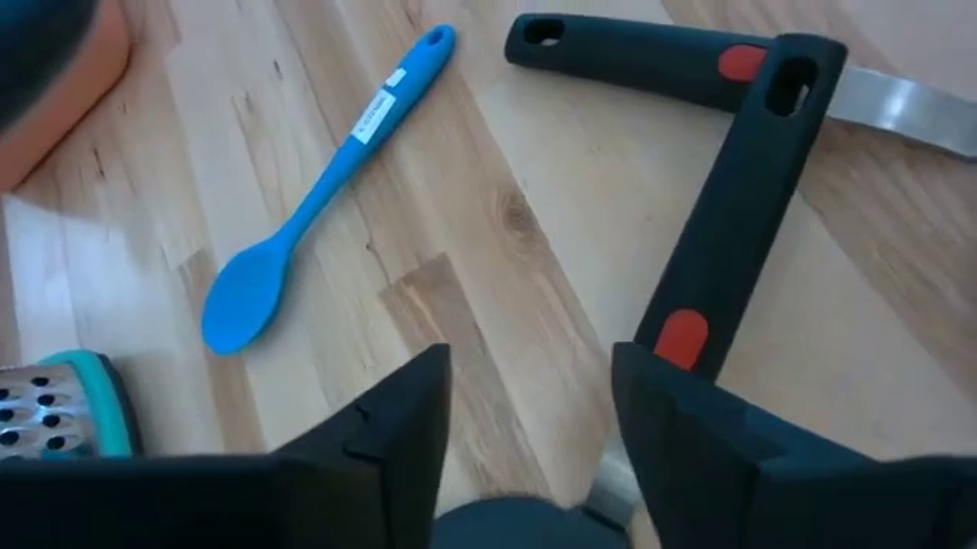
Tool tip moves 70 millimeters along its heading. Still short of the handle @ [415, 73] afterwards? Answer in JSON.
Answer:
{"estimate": true}
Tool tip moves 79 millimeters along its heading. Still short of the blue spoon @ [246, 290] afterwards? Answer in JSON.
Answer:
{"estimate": true}
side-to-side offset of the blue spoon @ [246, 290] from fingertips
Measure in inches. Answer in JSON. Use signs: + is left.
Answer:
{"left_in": 5}
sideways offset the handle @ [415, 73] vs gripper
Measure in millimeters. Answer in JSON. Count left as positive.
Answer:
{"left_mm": 46}
